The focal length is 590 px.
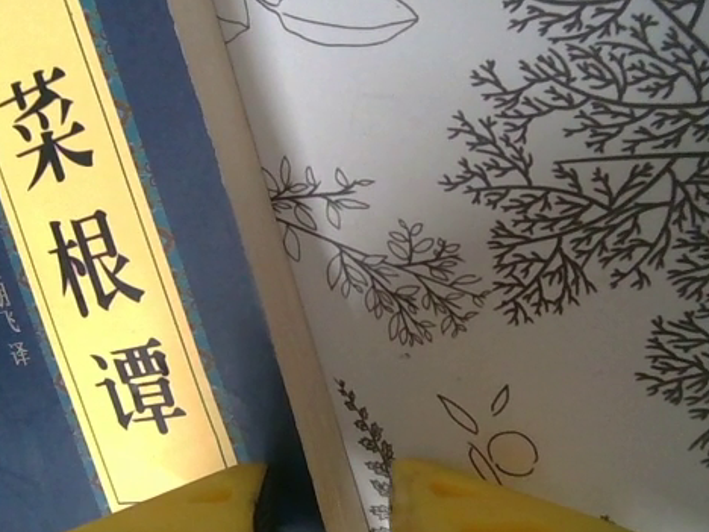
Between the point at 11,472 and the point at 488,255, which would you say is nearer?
the point at 488,255

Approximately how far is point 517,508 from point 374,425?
0.090ft

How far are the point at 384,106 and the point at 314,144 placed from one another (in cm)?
1.2

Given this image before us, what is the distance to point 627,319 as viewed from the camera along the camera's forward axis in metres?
0.08

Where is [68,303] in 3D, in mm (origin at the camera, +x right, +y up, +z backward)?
(-48, -6, -97)

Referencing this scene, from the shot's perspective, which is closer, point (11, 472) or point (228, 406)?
point (228, 406)

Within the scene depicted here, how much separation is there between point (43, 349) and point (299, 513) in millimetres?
53

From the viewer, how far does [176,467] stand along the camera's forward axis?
9.8 cm

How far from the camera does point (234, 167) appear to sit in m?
0.09

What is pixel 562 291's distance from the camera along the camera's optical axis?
0.268ft

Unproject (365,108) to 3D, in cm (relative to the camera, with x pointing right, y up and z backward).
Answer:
(0.2, 2.2, -8.4)

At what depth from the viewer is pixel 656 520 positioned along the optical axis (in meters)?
0.08

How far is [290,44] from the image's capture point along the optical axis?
8.5 centimetres

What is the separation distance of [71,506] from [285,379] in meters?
0.06

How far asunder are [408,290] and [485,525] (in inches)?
1.30

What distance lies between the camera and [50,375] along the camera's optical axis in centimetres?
10.3

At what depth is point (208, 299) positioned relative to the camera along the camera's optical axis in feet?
0.29

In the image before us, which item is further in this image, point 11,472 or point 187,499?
point 11,472

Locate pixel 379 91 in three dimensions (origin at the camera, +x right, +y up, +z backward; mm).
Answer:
(3, 24, -83)

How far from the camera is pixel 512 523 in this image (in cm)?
7.2

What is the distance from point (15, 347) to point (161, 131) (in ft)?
0.17
